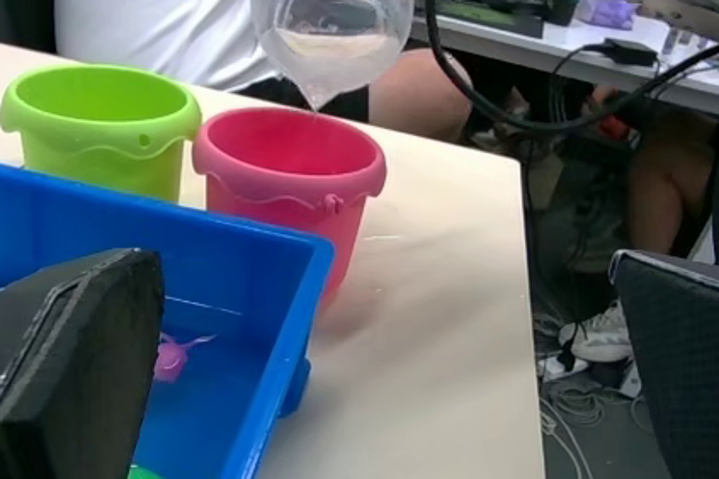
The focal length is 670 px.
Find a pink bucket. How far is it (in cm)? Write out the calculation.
Position in the image: (262, 153)
Endpoints: (214, 115), (357, 225)
Span in the image = √((357 − 214)² + (225 − 115)²) = 180 px
Real span ≈ 10.9 cm
Distance = focal length × real span / span in the image = 670 × 10.9 / 180 = 40.6 cm
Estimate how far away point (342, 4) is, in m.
0.361
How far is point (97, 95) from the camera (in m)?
0.440
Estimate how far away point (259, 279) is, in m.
0.332
